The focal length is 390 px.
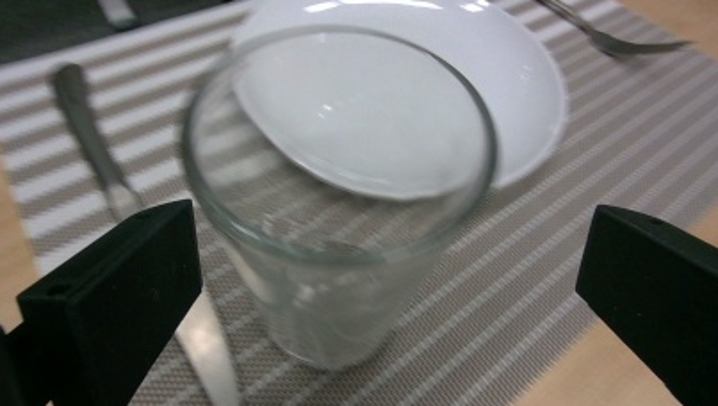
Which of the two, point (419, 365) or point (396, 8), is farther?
point (396, 8)

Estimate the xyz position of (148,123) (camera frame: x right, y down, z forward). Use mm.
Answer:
(-121, -46, 218)

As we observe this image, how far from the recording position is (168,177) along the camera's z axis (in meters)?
0.20

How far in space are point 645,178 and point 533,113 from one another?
0.251 feet

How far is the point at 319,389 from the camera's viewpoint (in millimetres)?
154

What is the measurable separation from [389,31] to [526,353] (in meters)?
0.22

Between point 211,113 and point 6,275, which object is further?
point 6,275

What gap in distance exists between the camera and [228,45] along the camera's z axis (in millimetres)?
259

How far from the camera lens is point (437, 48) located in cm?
26.7

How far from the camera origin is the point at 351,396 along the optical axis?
0.15 m

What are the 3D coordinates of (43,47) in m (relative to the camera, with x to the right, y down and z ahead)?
(-0.957, -0.474, 1.140)

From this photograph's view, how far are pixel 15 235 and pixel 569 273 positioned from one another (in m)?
0.27

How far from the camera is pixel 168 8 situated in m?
1.25

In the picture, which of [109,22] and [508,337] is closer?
[508,337]

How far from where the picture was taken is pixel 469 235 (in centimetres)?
19.8

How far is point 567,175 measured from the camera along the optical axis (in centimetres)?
22.4

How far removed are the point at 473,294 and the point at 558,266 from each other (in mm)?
49

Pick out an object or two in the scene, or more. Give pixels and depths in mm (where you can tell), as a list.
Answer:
- upright glass (335, 221)
- striped placemat (526, 257): 194 mm
- knife (109, 177): 191 mm
- white plate (439, 88)
